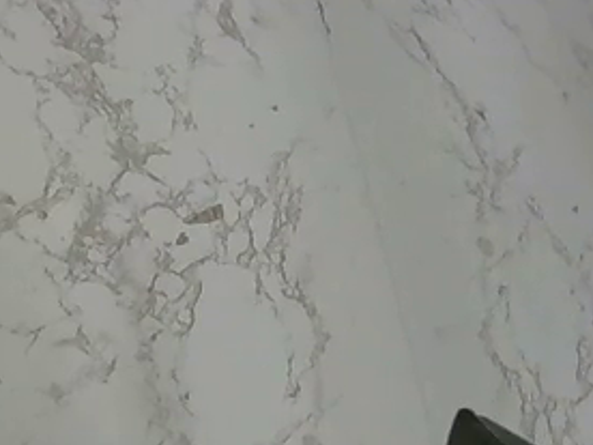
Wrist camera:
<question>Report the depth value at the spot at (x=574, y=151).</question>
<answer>The camera is 63.7 centimeters from the spot at (x=574, y=151).</answer>
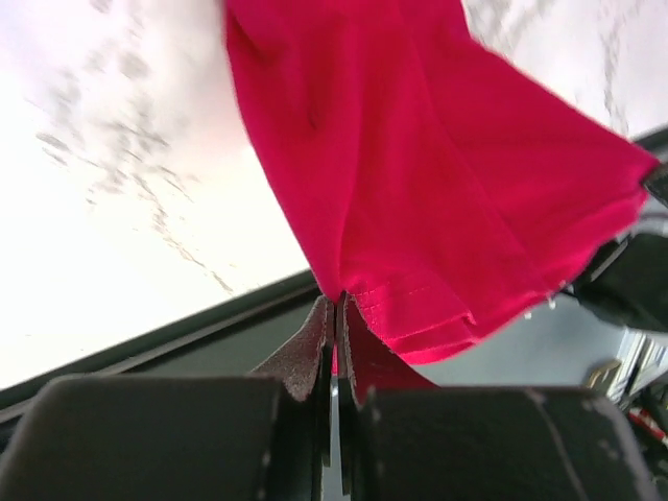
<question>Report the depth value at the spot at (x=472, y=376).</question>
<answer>The camera is 53.5 centimeters from the spot at (x=472, y=376).</answer>
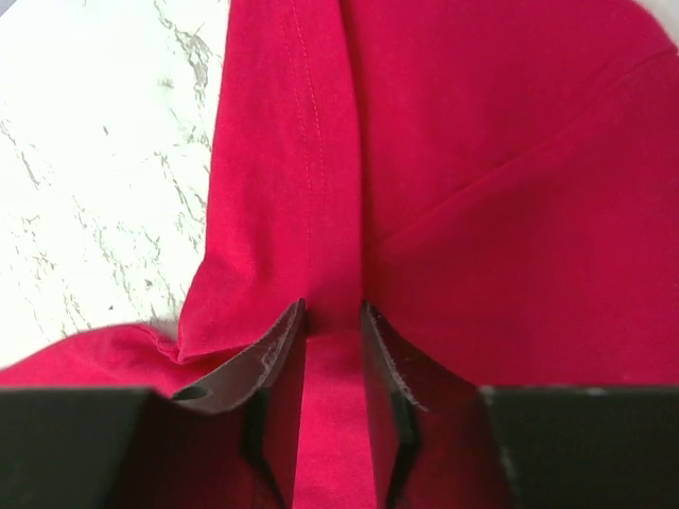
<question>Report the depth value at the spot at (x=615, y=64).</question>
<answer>The camera is 10.9 centimeters from the spot at (x=615, y=64).</answer>
